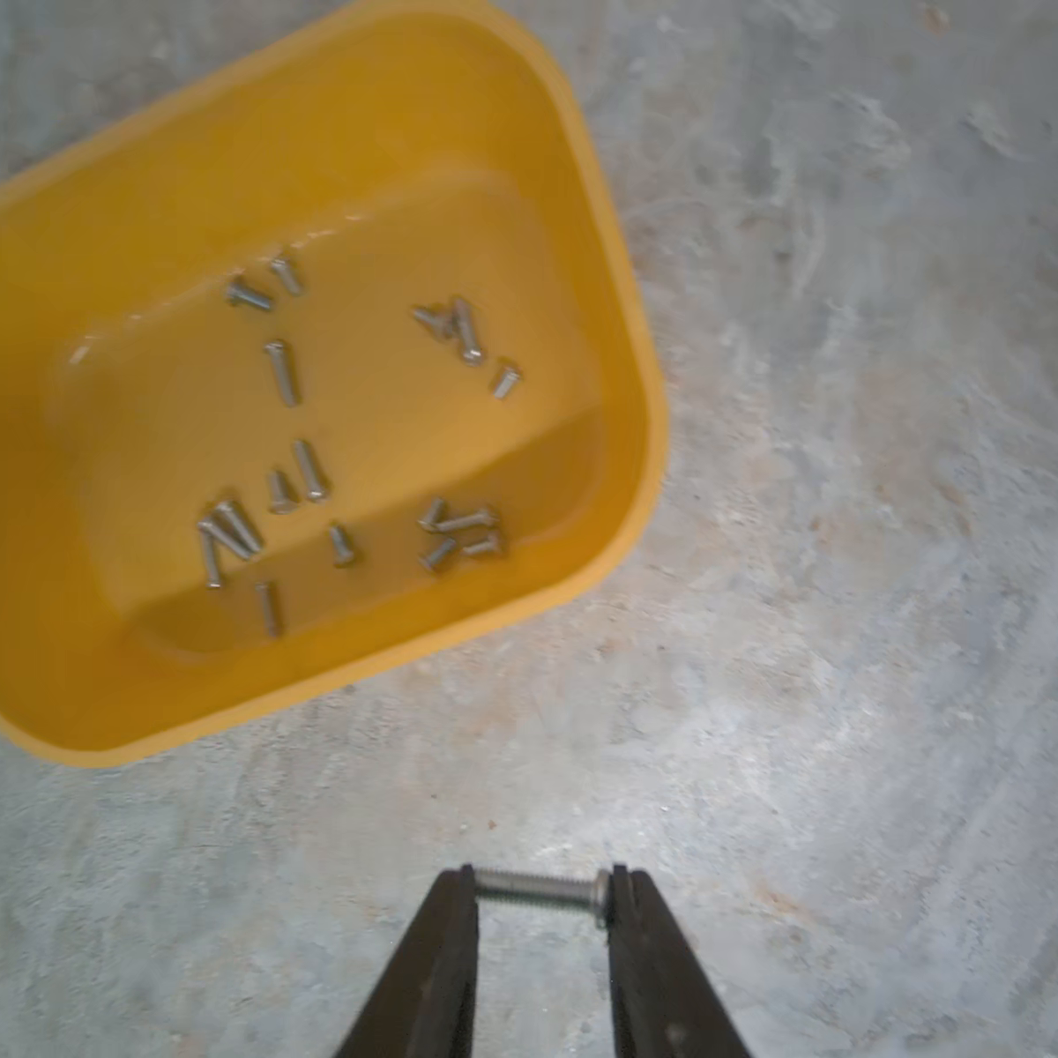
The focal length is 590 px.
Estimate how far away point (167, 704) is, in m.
0.23
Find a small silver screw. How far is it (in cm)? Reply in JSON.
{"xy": [304, 453], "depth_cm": 23.2}
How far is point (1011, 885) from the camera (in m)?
0.24
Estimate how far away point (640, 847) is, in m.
0.25
